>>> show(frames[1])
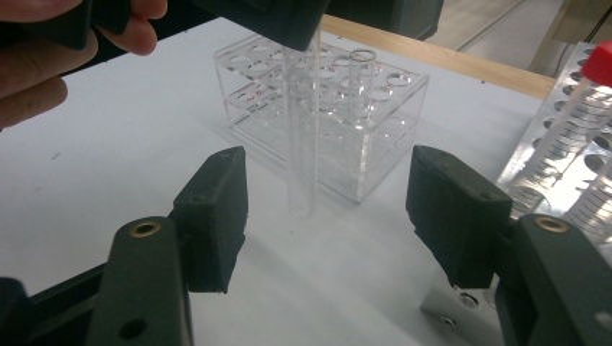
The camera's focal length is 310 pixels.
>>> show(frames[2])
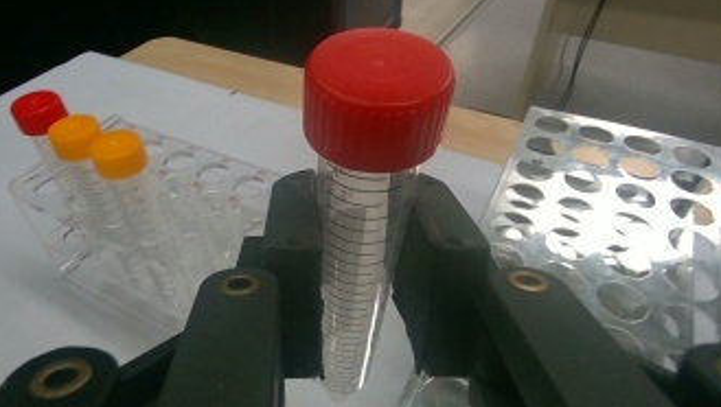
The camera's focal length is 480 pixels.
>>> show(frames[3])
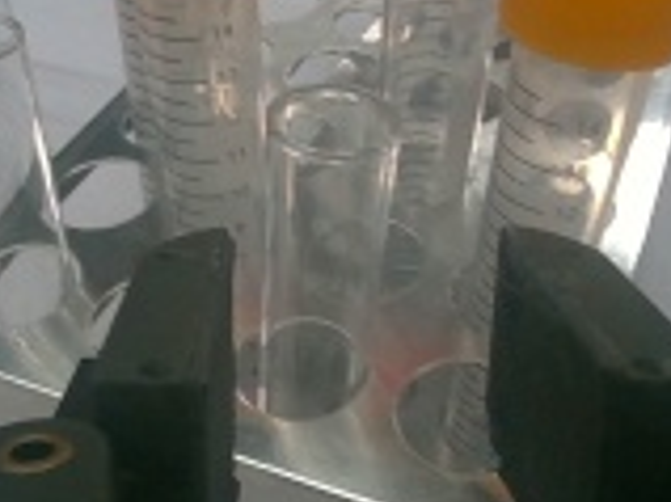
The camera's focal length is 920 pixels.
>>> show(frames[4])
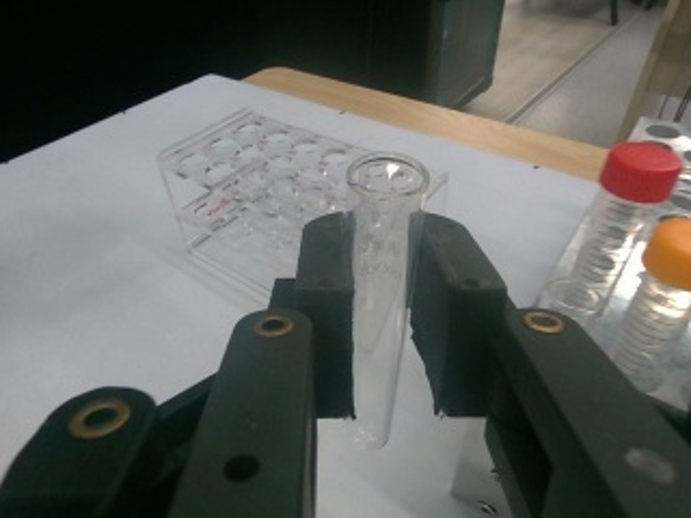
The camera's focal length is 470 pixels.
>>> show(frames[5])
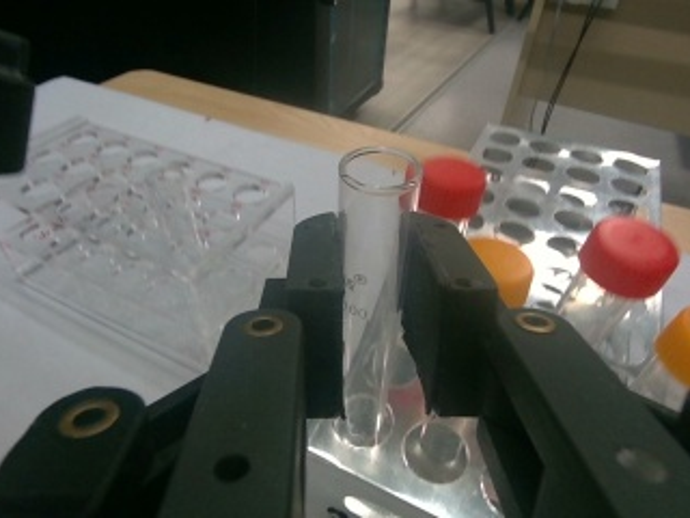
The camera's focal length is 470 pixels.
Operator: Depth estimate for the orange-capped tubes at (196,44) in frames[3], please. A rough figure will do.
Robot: about 5 inches
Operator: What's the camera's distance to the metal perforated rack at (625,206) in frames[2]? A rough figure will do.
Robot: about 9 inches
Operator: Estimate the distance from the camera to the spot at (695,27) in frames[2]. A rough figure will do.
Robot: about 50 inches
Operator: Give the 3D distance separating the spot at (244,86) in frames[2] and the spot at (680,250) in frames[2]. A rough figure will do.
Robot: about 16 inches
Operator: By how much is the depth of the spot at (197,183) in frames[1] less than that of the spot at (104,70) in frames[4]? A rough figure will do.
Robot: 32 inches
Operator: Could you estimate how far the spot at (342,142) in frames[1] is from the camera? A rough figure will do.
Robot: about 9 inches
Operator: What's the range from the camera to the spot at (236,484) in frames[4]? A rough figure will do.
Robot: about 2 inches
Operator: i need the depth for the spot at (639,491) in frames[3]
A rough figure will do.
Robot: about 3 inches
